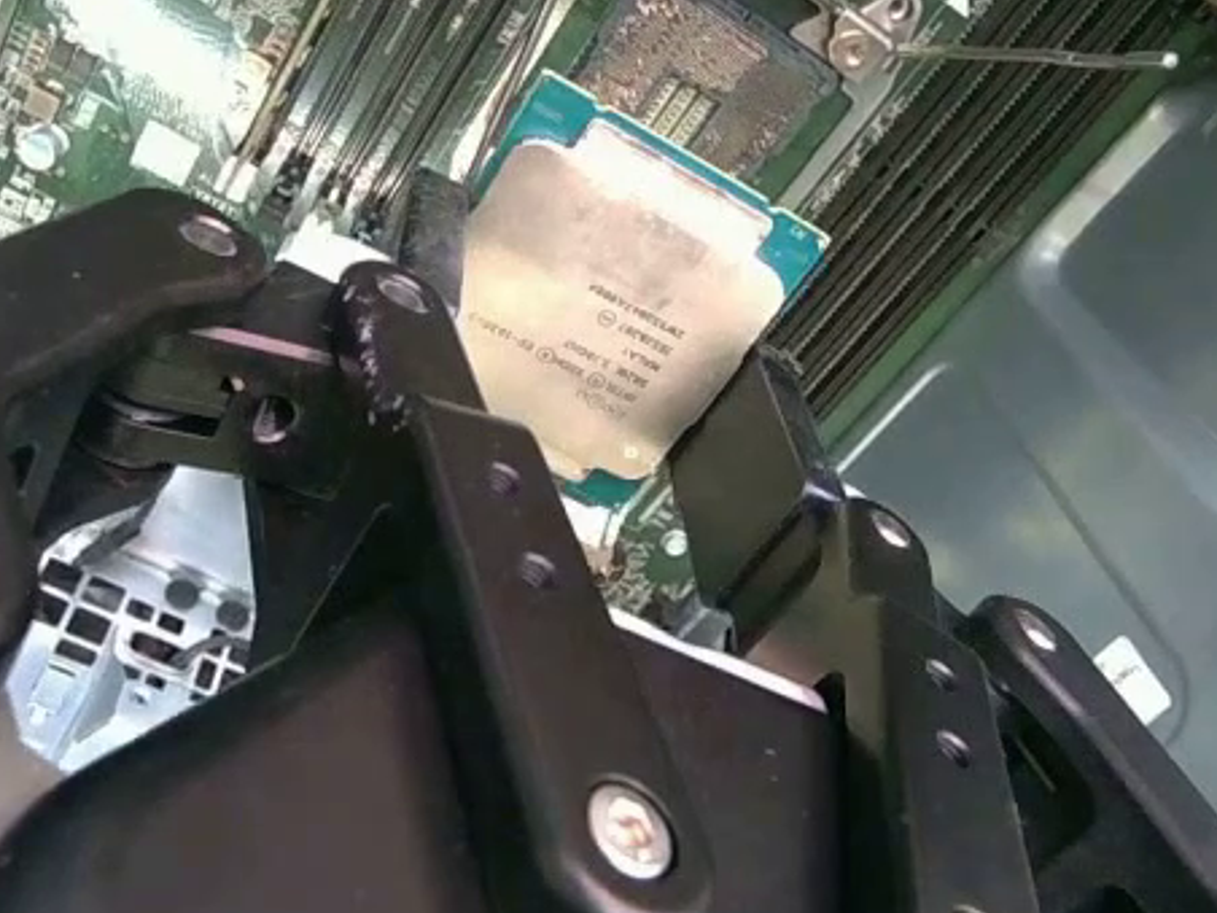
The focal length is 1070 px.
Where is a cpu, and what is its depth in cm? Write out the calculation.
Location: (623, 297)
Edges: (467, 225), (728, 378)
Apparent size = sqrt((728 - 467)^2 + (378 - 225)^2) = 303 px
Actual size ≈ 4.2 cm
Depth = focal length * actual size / apparent size = 1070 * 4.2 / 303 = 14.8 cm
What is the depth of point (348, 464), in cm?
9.9
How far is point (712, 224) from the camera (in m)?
0.14
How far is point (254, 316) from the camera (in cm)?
10.5
